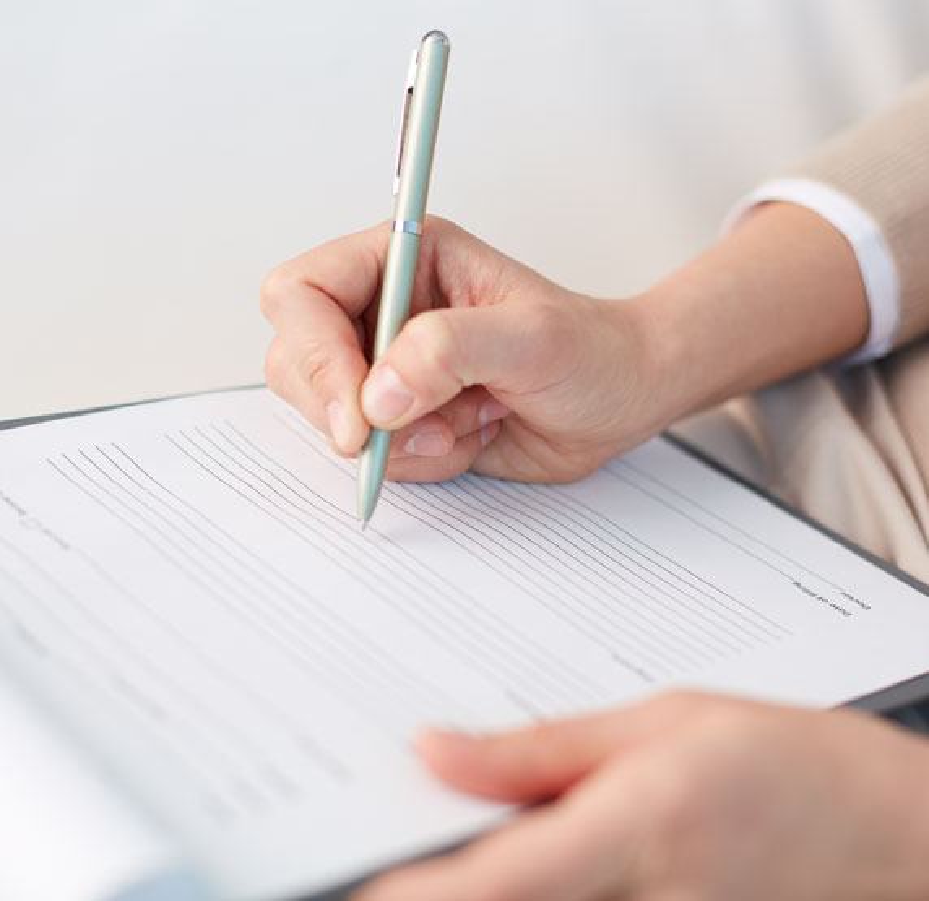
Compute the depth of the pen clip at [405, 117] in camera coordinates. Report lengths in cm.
The distance between the lens and the pen clip at [405, 117] is 48.8 centimetres.
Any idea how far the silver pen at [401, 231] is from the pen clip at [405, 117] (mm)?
The silver pen at [401, 231] and the pen clip at [405, 117] are 31 millimetres apart.
